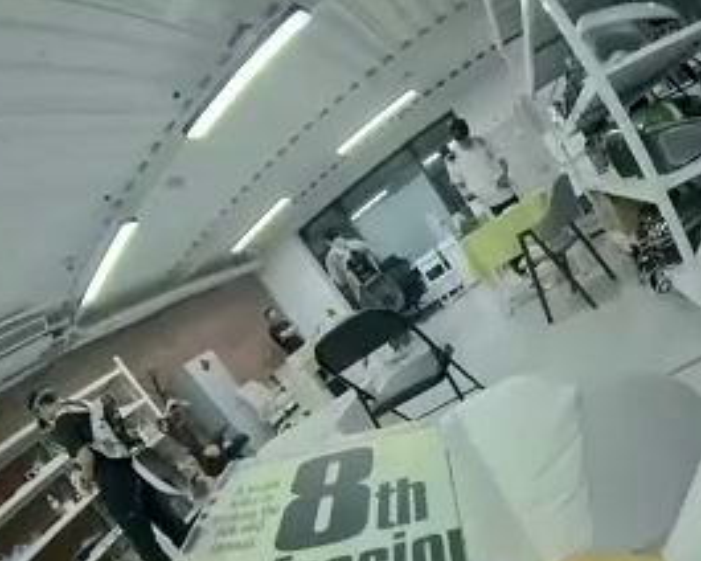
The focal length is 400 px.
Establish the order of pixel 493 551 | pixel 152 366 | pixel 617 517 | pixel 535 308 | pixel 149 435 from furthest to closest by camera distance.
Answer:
pixel 152 366, pixel 149 435, pixel 535 308, pixel 493 551, pixel 617 517

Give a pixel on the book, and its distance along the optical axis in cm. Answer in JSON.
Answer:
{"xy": [318, 525], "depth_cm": 21.8}

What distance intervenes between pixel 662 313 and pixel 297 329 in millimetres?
4890

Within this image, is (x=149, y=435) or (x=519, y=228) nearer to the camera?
(x=519, y=228)

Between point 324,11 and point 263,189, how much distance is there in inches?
108.16

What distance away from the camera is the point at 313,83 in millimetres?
4600

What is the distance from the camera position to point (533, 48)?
196.2 centimetres

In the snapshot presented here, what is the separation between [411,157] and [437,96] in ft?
3.227

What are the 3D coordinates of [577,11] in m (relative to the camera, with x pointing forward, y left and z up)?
(1.665, -0.998, 1.399)

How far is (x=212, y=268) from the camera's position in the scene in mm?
6055

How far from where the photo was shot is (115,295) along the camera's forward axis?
18.589 feet

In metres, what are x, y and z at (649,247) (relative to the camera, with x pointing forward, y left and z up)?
(1.690, -1.484, 0.241)

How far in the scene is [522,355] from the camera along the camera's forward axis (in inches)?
94.13

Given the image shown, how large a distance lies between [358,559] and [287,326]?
5740 mm

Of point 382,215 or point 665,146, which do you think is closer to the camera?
point 665,146

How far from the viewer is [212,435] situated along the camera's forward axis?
16.865 ft

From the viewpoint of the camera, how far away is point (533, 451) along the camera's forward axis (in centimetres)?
67.0

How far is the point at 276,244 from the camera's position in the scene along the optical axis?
5.897 meters
